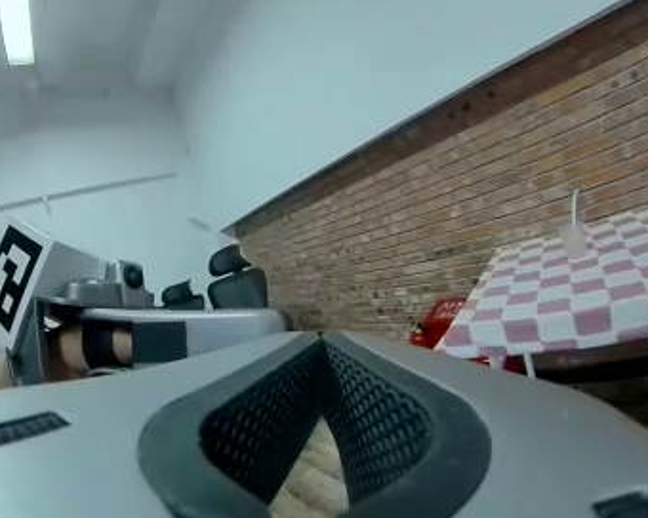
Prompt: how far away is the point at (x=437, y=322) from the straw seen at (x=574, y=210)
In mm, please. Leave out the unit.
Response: 756

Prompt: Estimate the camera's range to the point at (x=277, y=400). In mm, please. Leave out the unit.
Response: 89

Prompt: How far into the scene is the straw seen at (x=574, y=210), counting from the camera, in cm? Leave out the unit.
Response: 73.4

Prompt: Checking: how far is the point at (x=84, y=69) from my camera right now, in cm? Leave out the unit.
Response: 182.8

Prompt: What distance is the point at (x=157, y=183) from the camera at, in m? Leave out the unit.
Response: 2.531

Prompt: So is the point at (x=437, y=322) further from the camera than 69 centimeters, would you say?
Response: yep

